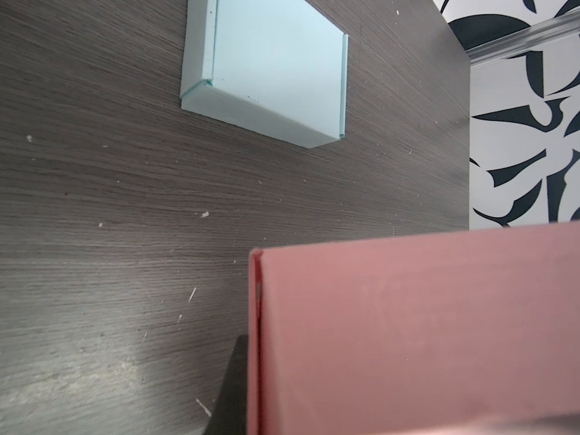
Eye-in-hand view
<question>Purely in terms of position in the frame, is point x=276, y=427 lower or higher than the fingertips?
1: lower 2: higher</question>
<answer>1</answer>
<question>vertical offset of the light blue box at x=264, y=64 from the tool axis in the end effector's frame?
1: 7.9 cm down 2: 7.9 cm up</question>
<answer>2</answer>
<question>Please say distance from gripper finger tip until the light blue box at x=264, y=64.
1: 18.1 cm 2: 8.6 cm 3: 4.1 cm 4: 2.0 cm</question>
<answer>1</answer>
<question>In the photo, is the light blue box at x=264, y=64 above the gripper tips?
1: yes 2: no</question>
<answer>1</answer>
